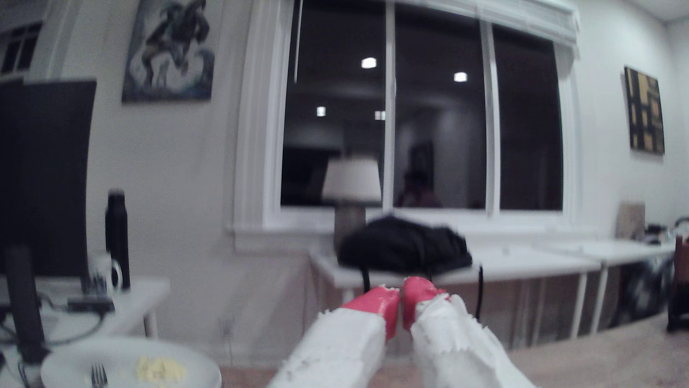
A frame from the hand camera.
**Please tell me the depth of the surface at (523, 178) as seen from the camera.**
1.74 m.

**Depth to the surface at (198, 113), please.**
1.38 m.

**Could you estimate how far the surface at (197, 337) is from the camera?**
1.42 m.

**Can you tell how far the surface at (244, 342) is from the camera?**
1.47 m.

